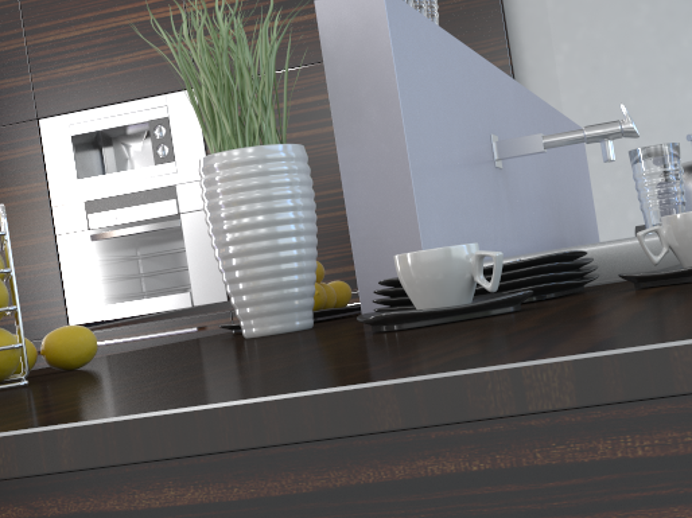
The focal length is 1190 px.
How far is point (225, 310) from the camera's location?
17.6 feet

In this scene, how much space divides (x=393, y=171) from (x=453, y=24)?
350 centimetres

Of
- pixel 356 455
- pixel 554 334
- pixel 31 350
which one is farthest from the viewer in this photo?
pixel 31 350

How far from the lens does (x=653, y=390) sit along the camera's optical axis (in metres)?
0.46

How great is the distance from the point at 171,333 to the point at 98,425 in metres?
4.89

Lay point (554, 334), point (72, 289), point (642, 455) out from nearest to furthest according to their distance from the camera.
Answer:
point (642, 455)
point (554, 334)
point (72, 289)

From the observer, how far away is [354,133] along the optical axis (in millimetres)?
1644

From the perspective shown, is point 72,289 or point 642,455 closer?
point 642,455

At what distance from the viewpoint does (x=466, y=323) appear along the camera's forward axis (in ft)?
3.16

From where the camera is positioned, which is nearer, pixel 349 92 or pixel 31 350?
pixel 31 350

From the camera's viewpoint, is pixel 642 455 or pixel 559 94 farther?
pixel 559 94

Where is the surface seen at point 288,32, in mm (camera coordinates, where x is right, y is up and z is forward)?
(-244, 981, 5231)

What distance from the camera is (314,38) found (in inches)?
205

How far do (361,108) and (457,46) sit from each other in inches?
18.3

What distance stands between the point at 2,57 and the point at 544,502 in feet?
18.2

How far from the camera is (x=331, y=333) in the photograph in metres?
1.27

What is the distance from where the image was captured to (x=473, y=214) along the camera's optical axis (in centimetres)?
196

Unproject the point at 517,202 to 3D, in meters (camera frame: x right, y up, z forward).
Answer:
(0.35, 0.11, 2.38)

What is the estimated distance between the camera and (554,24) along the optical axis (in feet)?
16.2

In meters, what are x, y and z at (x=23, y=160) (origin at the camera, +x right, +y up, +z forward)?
(-1.47, 0.45, 5.65)

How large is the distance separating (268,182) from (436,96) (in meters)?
0.40

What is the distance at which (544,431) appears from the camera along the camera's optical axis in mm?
481

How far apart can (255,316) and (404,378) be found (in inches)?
43.2
